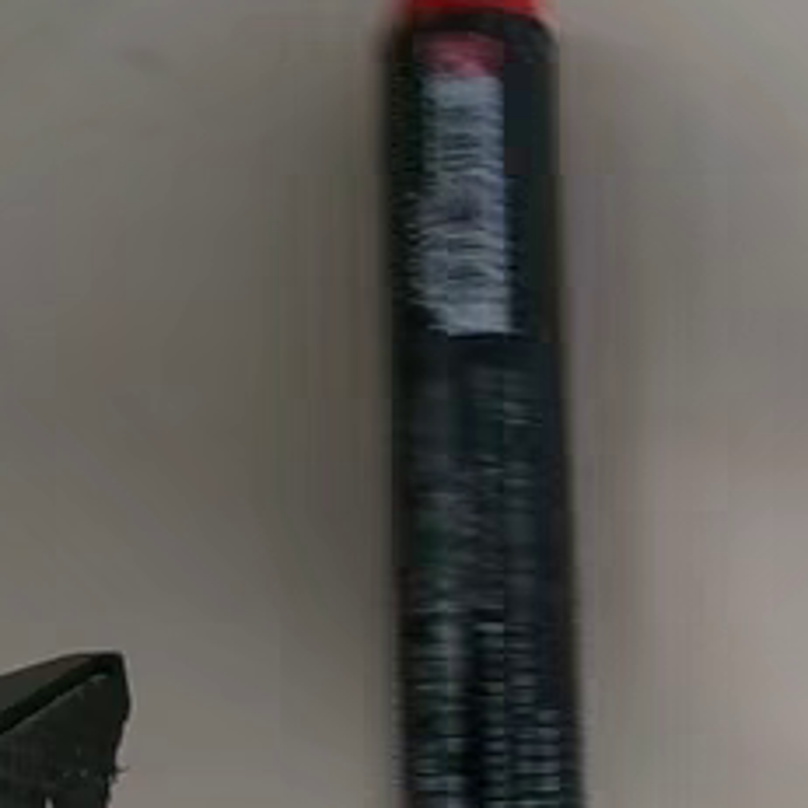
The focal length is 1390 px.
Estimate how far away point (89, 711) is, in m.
0.094
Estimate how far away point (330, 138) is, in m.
0.147
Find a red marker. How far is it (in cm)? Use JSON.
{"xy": [484, 599], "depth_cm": 13.6}
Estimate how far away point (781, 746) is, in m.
0.141
